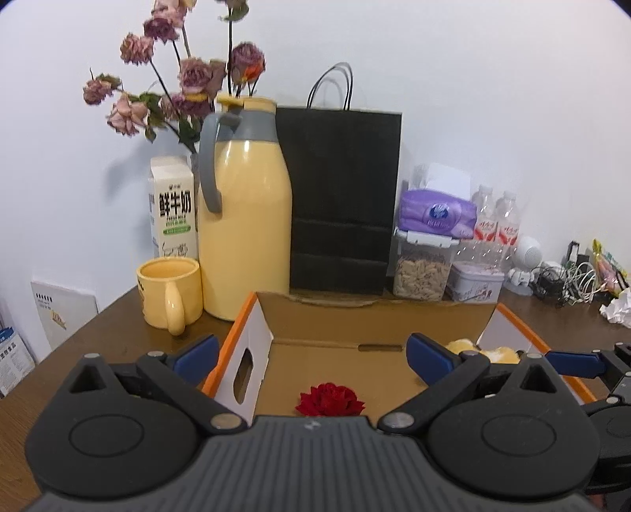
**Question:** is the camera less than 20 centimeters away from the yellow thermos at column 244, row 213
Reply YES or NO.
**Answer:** NO

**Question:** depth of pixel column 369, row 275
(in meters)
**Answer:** 0.523

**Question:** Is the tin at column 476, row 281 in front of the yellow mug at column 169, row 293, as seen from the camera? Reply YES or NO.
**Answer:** NO

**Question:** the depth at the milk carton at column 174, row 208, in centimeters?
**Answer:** 45.4

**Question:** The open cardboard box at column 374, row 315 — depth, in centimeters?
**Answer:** 35.1

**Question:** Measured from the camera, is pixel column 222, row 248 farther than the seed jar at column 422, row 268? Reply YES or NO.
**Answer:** NO

